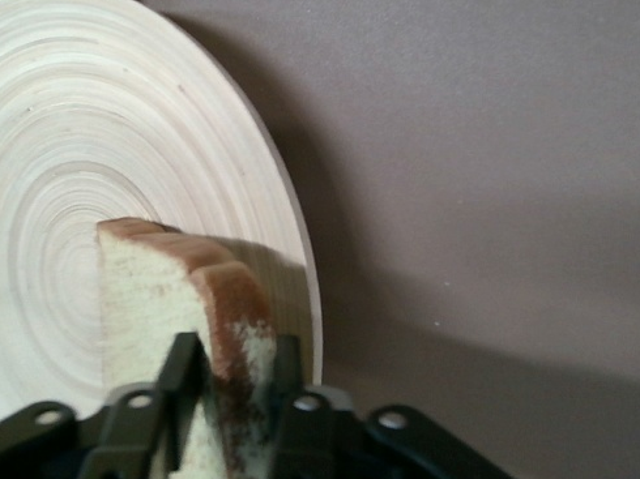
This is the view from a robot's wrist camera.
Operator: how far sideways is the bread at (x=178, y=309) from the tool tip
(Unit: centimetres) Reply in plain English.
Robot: The left/right displacement of the bread at (x=178, y=309) relative to the tool tip is 2.0 centimetres left.
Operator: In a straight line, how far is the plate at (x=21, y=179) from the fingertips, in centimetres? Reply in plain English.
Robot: The gap between the jaw tips and the plate at (x=21, y=179) is about 17.7 centimetres.
